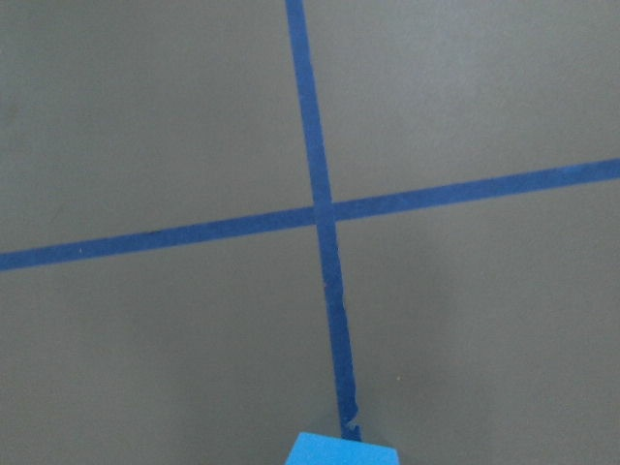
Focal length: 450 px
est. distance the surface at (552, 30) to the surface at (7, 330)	341 millimeters
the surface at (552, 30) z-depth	239 millimeters
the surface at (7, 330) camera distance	249 millimeters
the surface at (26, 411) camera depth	242 millimeters
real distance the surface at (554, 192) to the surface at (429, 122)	73 millimeters
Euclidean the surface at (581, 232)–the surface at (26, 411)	306 millimeters
